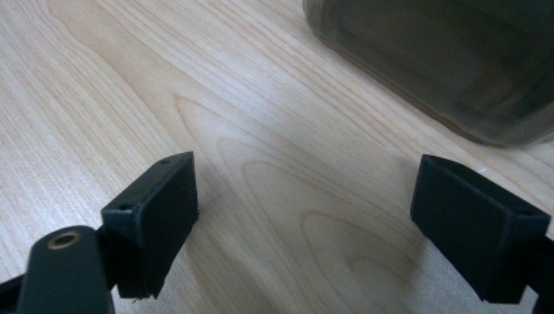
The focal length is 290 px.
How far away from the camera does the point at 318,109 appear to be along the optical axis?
12.4cm

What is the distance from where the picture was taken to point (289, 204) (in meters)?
0.104

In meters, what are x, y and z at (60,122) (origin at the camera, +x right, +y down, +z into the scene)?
(-0.093, -0.015, 0.121)

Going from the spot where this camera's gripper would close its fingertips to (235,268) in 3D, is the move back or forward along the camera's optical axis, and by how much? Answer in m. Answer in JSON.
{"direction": "back", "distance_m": 0.019}

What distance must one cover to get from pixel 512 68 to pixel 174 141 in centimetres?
12.1

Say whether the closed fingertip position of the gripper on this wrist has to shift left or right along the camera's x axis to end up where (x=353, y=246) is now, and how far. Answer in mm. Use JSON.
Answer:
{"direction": "right", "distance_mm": 17}

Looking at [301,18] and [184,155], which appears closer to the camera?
[184,155]

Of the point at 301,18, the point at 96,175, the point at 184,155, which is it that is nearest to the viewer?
the point at 184,155

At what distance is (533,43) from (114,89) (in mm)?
155

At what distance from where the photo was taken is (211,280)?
92 millimetres

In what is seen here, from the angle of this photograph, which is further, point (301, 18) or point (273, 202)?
point (301, 18)

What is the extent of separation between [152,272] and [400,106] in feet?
0.372

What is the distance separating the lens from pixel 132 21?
152 mm

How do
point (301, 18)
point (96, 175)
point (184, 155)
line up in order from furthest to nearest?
point (301, 18)
point (96, 175)
point (184, 155)

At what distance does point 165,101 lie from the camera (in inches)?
4.97

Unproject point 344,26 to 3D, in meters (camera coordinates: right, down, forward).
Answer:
(0.030, -0.058, 0.126)

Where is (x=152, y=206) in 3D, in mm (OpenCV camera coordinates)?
(-28, 11, 64)

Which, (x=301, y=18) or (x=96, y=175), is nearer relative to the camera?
(x=96, y=175)

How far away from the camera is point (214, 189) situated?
107 mm

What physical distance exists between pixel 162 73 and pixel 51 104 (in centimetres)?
5.0

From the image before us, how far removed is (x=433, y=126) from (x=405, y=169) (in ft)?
0.084

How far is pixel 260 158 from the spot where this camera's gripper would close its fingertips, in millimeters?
16

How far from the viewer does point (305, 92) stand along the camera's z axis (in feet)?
0.421

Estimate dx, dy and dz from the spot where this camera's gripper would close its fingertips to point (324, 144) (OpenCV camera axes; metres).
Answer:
(0.011, -0.011, 0.003)

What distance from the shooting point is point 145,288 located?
64 mm

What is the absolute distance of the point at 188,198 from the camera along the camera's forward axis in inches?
3.26

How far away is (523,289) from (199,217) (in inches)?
3.62
